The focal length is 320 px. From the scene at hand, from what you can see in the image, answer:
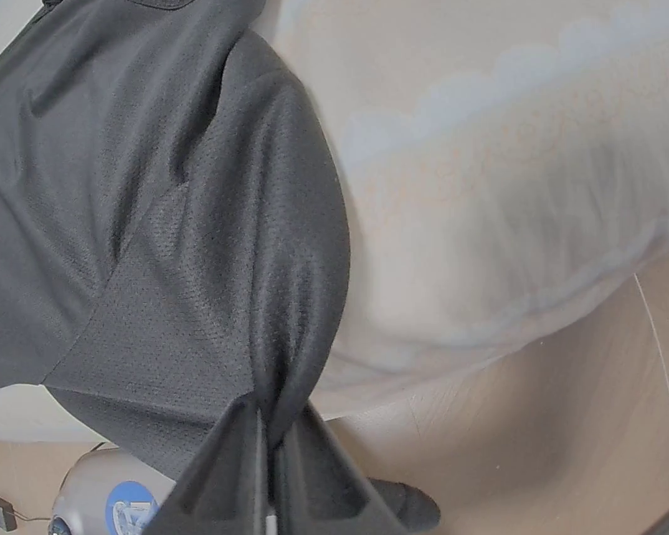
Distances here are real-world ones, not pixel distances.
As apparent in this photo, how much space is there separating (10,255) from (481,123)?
238 millimetres

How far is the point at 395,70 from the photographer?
98mm

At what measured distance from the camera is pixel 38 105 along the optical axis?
0.470 ft

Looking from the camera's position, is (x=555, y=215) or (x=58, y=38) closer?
(x=555, y=215)

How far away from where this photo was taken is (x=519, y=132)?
0.090 meters

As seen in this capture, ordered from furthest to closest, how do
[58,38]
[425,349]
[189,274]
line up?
[58,38], [425,349], [189,274]

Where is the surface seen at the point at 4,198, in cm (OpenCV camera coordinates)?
(-20.5, -3.9, 13.3)

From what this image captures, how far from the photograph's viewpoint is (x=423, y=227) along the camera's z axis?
9.6 centimetres

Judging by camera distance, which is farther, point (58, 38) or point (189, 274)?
point (58, 38)

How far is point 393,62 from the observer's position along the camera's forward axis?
0.324ft

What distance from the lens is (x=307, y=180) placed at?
8.7 centimetres

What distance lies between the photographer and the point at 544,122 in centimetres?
8.9

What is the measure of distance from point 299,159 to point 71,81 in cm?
18.8

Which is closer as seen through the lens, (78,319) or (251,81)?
(251,81)

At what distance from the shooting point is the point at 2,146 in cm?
14.3

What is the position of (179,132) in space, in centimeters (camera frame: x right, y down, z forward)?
(-5.5, -4.9, 10.2)

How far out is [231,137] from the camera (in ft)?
0.295

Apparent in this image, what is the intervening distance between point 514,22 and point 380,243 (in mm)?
93

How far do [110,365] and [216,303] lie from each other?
0.060 metres

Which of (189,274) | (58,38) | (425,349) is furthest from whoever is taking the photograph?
(58,38)

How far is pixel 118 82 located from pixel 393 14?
13.3 cm

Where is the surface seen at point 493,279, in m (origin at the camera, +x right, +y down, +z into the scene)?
(0.049, 0.004, 0.098)

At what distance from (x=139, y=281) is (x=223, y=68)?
87 millimetres
